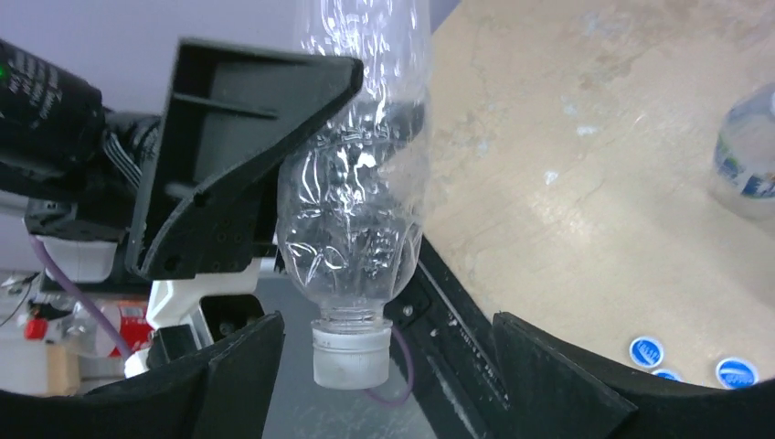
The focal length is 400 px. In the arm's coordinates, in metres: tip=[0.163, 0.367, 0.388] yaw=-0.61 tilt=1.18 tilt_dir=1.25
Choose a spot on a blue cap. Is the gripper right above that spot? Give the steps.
Blue cap: pixel (647, 351)
Going straight down, the gripper lands at: (583, 349)
Error right in the image ~ 0.062 m
Error up in the image ~ -0.004 m
Image right, in the arm's axes = (cos(yaw), sin(yaw)) = (cos(-0.61), sin(-0.61)) = (0.820, -0.573)
Image up, in the arm's axes = (-sin(yaw), cos(yaw)) = (0.573, 0.820)
Move = error right * image right + error up * image up = 0.062 * (0.820, -0.573) + (-0.004) * (0.573, 0.820) = (0.049, -0.039) m
New position = tip + move = (0.163, 0.367) + (0.049, -0.039) = (0.212, 0.328) m
Length of the move = sqrt(0.049**2 + (-0.039)**2) = 0.063 m
Lined up (within 0.02 m)? 0.063 >= 0.02, so no
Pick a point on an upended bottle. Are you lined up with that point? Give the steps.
Upended bottle: pixel (356, 174)
Going straight down, the gripper lands at: (583, 349)
Error right in the image ~ 0.000 m
Error up in the image ~ 0.052 m
Image right, in the arm's axes = (cos(yaw), sin(yaw)) = (cos(-0.61), sin(-0.61)) = (0.820, -0.573)
Image up, in the arm's axes = (-sin(yaw), cos(yaw)) = (0.573, 0.820)
Move = error right * image right + error up * image up = 0.000 * (0.820, -0.573) + 0.052 * (0.573, 0.820) = (0.030, 0.043) m
New position = tip + move = (0.163, 0.367) + (0.030, 0.043) = (0.193, 0.410) m
Length of the move = sqrt(0.030**2 + 0.043**2) = 0.052 m
Lined up (within 0.02 m)? 0.052 >= 0.02, so no
